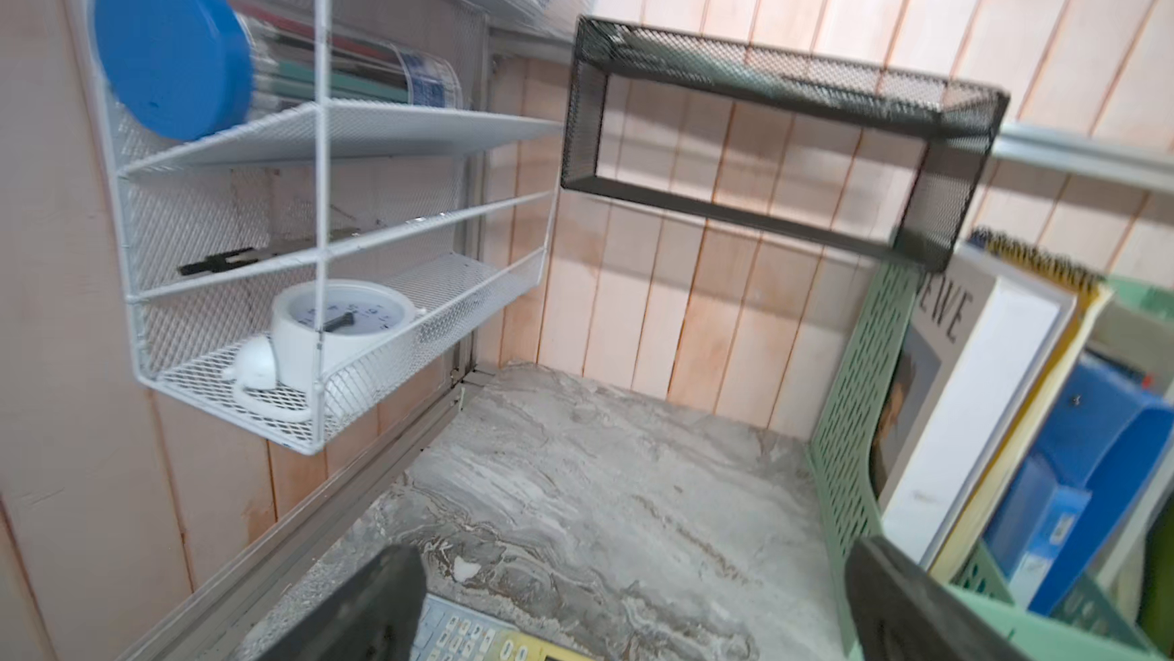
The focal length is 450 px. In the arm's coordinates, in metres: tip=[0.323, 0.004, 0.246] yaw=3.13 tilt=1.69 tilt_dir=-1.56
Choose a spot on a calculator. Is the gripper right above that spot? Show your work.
Calculator: at (473, 656)
Where the gripper would land: below the picture
Offset right in the picture: about -0.062 m
Offset up in the picture: about 0.117 m
Picture right, in the arm's axes = (cos(yaw), sin(yaw)) = (cos(3.13), sin(3.13)) = (-1.000, 0.012)
Picture up, in the arm's axes = (-sin(yaw), cos(yaw)) = (-0.012, -1.000)
Move = offset right * picture right + offset up * picture up = -0.062 * (-1.000, 0.012) + 0.117 * (-0.012, -1.000) = (0.061, -0.118) m
Goal = tip + move = (0.323, 0.004) + (0.061, -0.118) = (0.384, -0.114) m
Distance to move = sqrt(0.061^2 + (-0.118)^2) = 0.133 m
Lined up (within 0.02 m)? 0.133 >= 0.02, so no
